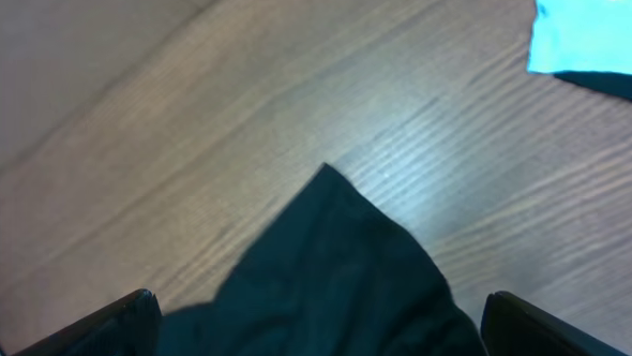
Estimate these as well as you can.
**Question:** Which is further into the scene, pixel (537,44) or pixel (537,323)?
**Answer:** Pixel (537,44), I'd say.

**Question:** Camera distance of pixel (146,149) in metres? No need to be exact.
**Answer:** About 0.45 m from the camera.

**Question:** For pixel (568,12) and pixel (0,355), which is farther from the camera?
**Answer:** The farther one is pixel (0,355).

